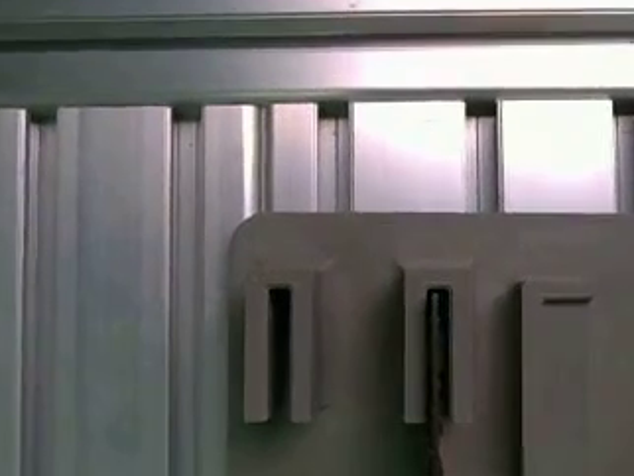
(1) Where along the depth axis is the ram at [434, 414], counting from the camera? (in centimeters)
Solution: Around 18 centimeters
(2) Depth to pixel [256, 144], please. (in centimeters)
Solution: Around 21 centimeters
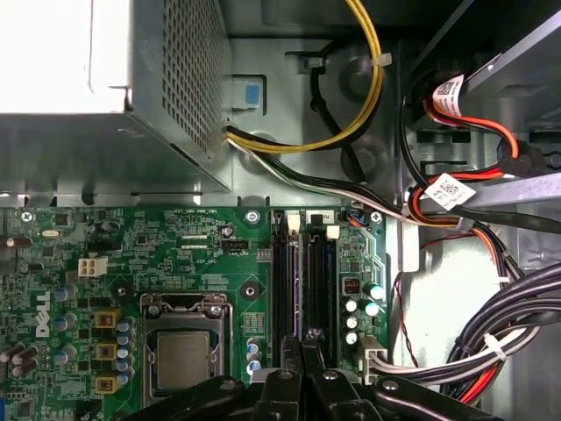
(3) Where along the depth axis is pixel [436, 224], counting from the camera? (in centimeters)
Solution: Around 19 centimeters
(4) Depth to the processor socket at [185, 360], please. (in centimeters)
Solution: Around 20 centimeters
